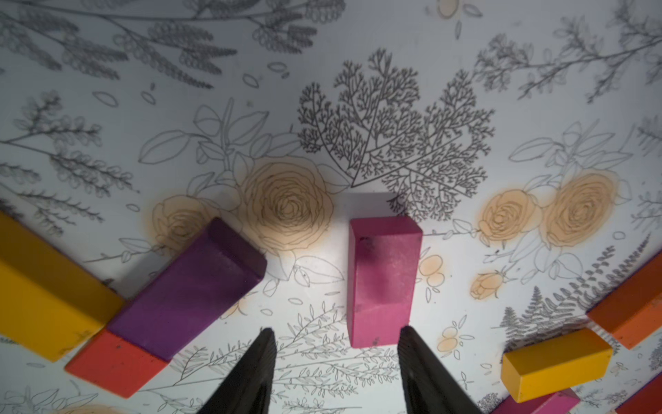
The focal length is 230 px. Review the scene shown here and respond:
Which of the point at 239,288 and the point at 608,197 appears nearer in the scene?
the point at 239,288

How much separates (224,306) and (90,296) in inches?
2.21

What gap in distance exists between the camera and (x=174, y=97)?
0.079 m

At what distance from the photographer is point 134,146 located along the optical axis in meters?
0.083

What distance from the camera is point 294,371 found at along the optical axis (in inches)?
5.36

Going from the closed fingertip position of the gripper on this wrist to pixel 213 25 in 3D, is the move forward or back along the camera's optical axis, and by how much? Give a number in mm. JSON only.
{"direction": "back", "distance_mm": 22}

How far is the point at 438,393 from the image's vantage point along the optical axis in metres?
0.063

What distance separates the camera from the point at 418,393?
79mm

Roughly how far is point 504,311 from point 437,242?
0.234 feet

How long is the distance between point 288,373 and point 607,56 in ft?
0.670

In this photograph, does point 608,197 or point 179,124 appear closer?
point 179,124

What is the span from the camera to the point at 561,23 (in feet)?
0.279

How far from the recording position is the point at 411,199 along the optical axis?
0.341 feet

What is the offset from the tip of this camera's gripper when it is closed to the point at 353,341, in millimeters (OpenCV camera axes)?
(9, 10, 16)

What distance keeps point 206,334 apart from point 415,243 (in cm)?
11.2

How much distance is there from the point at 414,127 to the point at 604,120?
0.285ft

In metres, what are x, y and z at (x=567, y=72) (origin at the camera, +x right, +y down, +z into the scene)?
(0.092, -0.050, 0.092)

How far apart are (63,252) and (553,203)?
0.721 feet

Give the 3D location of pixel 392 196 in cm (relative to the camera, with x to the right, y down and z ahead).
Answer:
(2.5, -0.4, 10.2)

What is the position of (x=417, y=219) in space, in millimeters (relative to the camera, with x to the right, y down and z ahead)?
(39, 6, 108)

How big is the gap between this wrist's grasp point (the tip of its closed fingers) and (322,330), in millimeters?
34

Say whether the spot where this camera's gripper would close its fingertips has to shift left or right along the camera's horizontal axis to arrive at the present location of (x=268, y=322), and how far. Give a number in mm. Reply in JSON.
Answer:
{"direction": "left", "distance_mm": 34}

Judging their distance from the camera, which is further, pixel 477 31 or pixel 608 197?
pixel 608 197

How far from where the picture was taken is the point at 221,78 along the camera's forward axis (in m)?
0.079

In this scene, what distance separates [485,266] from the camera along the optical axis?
124 millimetres
